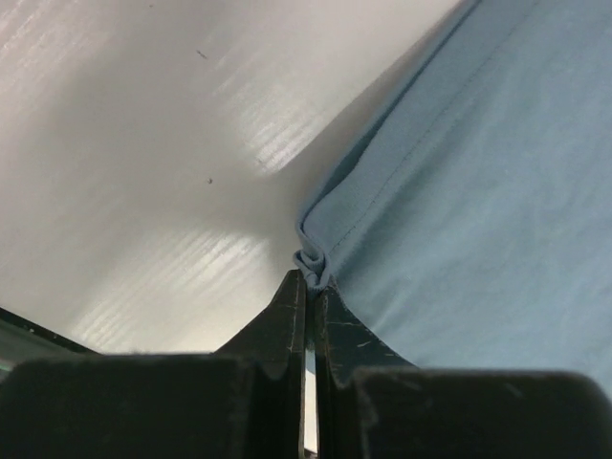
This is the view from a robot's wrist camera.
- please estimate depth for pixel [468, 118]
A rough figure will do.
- Looks like 15 cm.
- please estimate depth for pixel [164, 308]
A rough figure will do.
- Looks like 16 cm.
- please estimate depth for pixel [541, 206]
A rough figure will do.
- Looks like 19 cm.
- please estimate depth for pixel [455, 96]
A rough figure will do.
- Looks like 15 cm.
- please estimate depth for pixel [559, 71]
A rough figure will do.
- Looks like 16 cm.
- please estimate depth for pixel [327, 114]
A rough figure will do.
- Looks like 14 cm.
